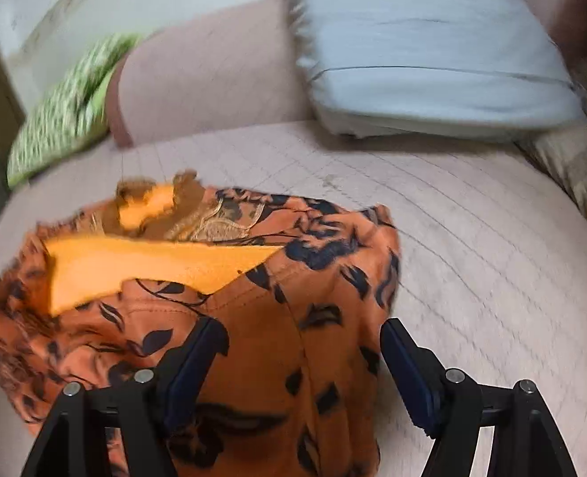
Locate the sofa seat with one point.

x=492, y=244

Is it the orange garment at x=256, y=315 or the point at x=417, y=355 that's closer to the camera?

point at x=417, y=355

